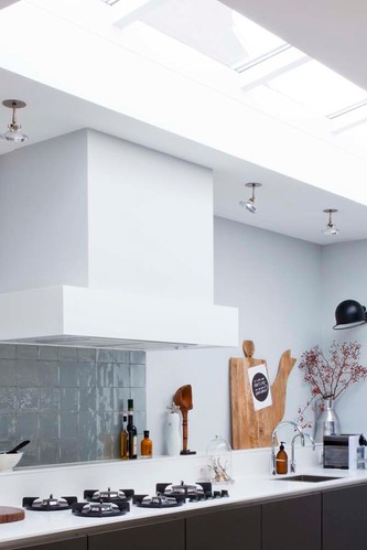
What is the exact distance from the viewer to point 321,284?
6.09 metres

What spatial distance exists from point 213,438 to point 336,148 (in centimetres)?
180

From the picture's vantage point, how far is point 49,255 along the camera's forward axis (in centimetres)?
369

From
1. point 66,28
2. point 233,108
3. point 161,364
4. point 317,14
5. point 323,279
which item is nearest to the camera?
point 317,14

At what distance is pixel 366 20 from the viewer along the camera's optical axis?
255 cm

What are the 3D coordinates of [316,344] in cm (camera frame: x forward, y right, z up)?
(594, 96, -50)

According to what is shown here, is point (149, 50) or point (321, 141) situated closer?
point (149, 50)

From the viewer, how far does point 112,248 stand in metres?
3.65

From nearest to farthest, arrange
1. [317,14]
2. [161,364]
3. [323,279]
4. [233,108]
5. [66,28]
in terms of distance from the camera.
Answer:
1. [317,14]
2. [66,28]
3. [233,108]
4. [161,364]
5. [323,279]

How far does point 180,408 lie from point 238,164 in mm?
1433

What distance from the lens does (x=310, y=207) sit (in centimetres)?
486

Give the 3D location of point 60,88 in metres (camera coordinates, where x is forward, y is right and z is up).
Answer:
(3.14, -0.44, 0.66)

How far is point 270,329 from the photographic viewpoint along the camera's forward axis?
5.50 meters

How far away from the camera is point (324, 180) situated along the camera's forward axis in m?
4.43

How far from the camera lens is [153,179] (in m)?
3.87

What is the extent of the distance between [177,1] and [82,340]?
57.1 inches

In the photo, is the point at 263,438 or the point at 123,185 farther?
the point at 263,438

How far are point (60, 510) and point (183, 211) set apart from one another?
1510 mm

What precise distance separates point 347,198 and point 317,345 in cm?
160

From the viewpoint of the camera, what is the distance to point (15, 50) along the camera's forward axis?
299cm

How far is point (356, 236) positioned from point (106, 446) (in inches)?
97.8

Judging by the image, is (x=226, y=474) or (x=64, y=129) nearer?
(x=64, y=129)

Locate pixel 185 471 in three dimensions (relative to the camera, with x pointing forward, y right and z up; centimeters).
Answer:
(440, 1, -105)
